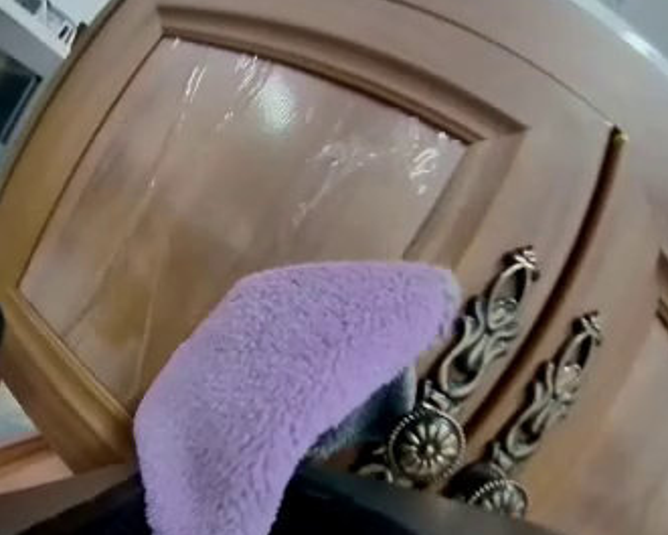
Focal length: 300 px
Need depth of point <189, 296> from the camera. No need to be exact.
0.12 m from the camera.
Report the depth value at point <19, 394>. No need to be exact.
I'd say 0.10 m.
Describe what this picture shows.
A fuzzy cloth is held in front of a wooden cabinet door with ornate metal handles.
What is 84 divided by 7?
84 divided by 7 is 12.
please estimate depth for the cloth at pixel <266, 381>
No need to be exact.
Maybe 0.07 m.
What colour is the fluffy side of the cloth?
The fluffy side of the cloth is light purple.
More than 0.2 m between the camera and the handles at pixel <428, 442>? Yes or no?
No
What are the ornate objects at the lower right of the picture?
Decorative metal handles
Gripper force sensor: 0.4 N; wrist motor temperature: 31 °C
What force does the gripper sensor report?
The gripper force sensor reports 0.4 N.
